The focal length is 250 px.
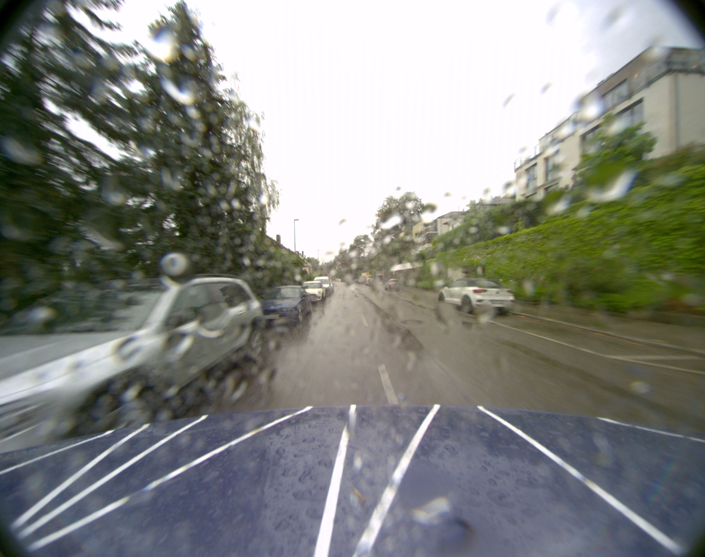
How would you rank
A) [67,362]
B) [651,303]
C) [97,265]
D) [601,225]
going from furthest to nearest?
[601,225] > [651,303] > [97,265] > [67,362]

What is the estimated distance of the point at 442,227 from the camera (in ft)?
180

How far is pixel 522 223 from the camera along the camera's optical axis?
15.4 m

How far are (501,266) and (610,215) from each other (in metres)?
7.45

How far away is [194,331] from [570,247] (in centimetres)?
1526

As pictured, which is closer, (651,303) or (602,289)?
(651,303)

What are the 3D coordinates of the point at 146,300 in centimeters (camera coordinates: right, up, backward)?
(-238, -23, -284)

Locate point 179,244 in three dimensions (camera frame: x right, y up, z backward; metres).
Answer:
(-6.55, 1.37, -9.33)

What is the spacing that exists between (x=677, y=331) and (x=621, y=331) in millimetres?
1079

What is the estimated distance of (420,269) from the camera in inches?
1354

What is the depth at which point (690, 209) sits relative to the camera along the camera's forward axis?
7.64 metres

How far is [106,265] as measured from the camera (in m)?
5.96

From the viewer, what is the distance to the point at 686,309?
6665 mm

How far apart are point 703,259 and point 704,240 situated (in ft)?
1.90

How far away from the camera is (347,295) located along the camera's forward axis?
22.9m

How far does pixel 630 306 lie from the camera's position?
783cm

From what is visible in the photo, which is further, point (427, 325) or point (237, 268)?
point (237, 268)

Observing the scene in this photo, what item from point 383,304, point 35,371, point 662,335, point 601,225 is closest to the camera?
point 35,371

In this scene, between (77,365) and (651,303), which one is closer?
(77,365)

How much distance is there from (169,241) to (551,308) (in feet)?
54.7

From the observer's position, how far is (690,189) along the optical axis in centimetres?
771

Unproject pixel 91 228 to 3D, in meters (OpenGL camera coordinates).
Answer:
(-6.93, 1.41, -6.54)

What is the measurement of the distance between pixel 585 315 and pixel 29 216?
55.4ft
